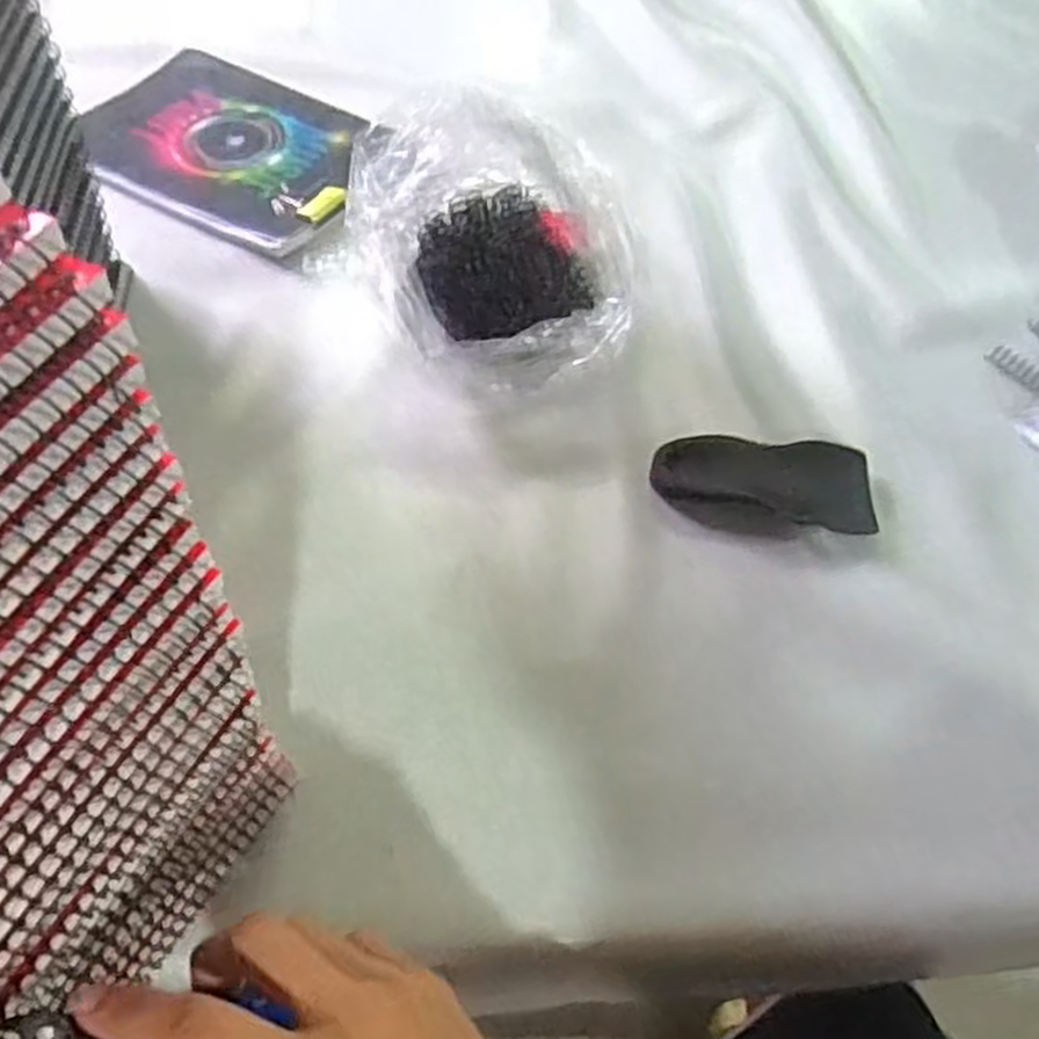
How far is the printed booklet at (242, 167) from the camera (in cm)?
66.7
